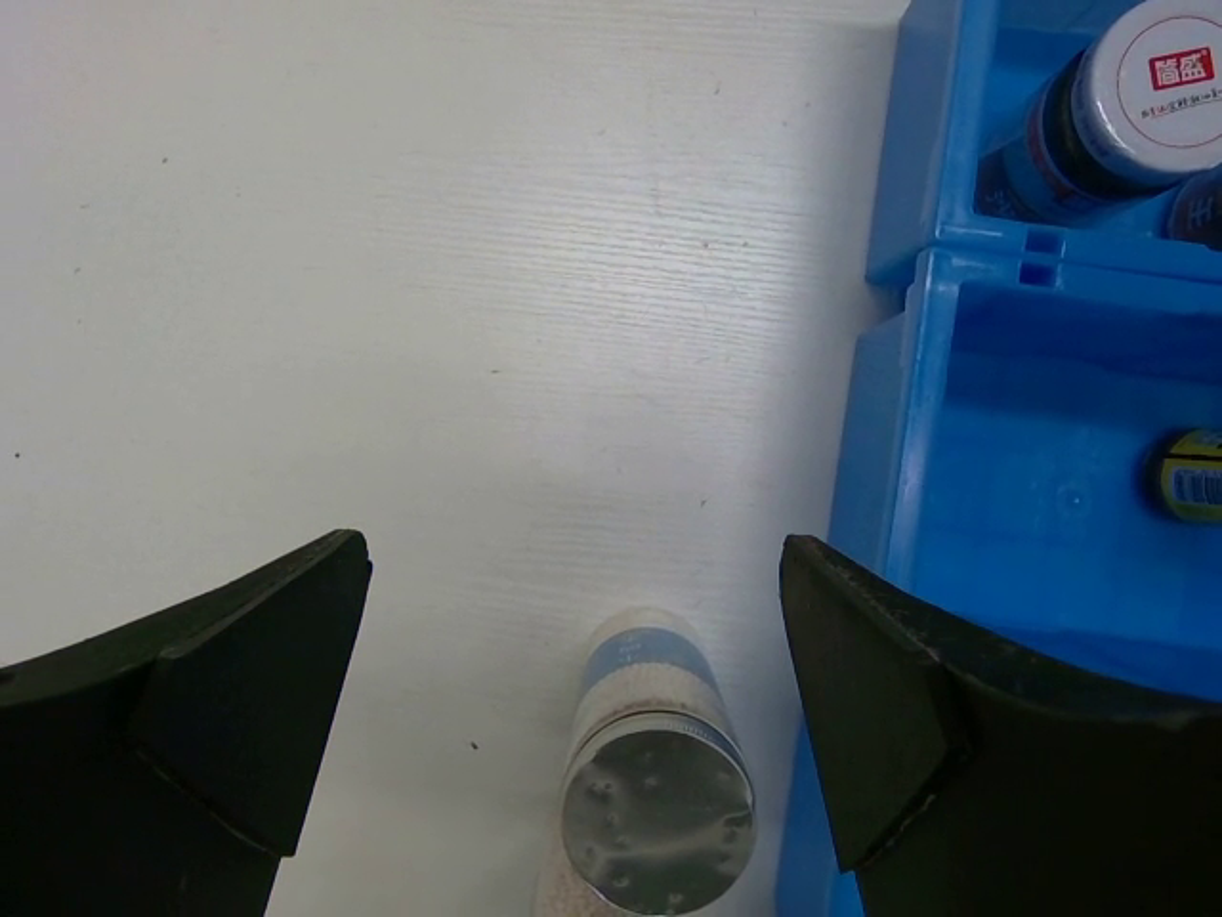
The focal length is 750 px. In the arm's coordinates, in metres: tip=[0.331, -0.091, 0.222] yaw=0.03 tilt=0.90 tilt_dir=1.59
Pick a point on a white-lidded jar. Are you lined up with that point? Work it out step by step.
White-lidded jar: at (1127, 123)
Spot straight below the gripper: (585, 507)
Gap right in the picture ≈ 0.186 m
Gap up in the picture ≈ 0.133 m
Picture right, in the arm's axes = (cos(yaw), sin(yaw)) = (cos(0.03), sin(0.03)) = (1.000, 0.030)
Picture up, in the arm's axes = (-sin(yaw), cos(yaw)) = (-0.030, 1.000)
Move = gap right * picture right + gap up * picture up = 0.186 * (1.000, 0.030) + 0.133 * (-0.030, 1.000) = (0.182, 0.139) m
Goal = tip + move = (0.331, -0.091) + (0.182, 0.139) = (0.513, 0.048) m
Length of the move = sqrt(0.182^2 + 0.139^2) = 0.229 m
Lined up (within 0.02 m)? 0.229 >= 0.02, so no
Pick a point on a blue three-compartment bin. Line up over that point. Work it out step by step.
Blue three-compartment bin: at (1041, 352)
Spot straight below the gripper: (585, 507)
Gap right in the picture ≈ 0.204 m
Gap up in the picture ≈ 0.069 m
Picture right, in the arm's axes = (cos(yaw), sin(yaw)) = (cos(0.03), sin(0.03)) = (1.000, 0.030)
Picture up, in the arm's axes = (-sin(yaw), cos(yaw)) = (-0.030, 1.000)
Move = gap right * picture right + gap up * picture up = 0.204 * (1.000, 0.030) + 0.069 * (-0.030, 1.000) = (0.202, 0.075) m
Goal = tip + move = (0.331, -0.091) + (0.202, 0.075) = (0.533, -0.016) m
Length of the move = sqrt(0.202^2 + 0.075^2) = 0.215 m
Lined up before the move (within 0.02 m)? 0.215 >= 0.02, so no
